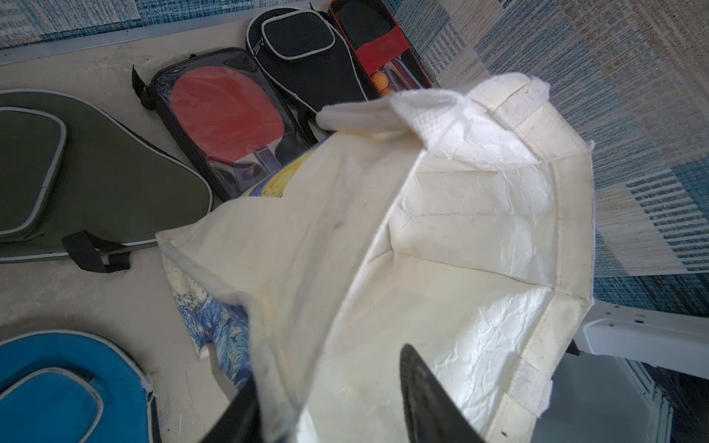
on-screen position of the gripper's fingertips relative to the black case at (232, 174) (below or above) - below
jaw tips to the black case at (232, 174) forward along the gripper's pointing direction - 286 mm
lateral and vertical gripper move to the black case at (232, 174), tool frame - left by 160 mm and down by 26 mm
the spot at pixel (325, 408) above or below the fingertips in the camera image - below
